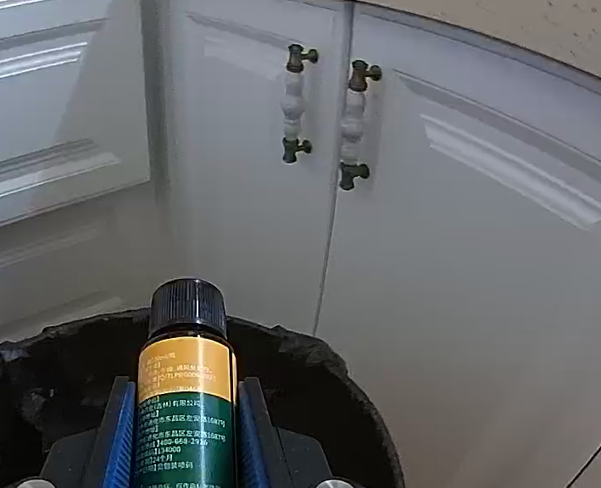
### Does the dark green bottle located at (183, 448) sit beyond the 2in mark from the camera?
yes

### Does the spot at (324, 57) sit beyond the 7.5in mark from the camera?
yes

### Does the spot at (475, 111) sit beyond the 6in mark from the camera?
yes

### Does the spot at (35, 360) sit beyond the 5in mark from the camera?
yes

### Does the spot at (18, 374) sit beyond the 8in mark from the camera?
yes

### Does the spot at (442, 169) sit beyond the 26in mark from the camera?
no

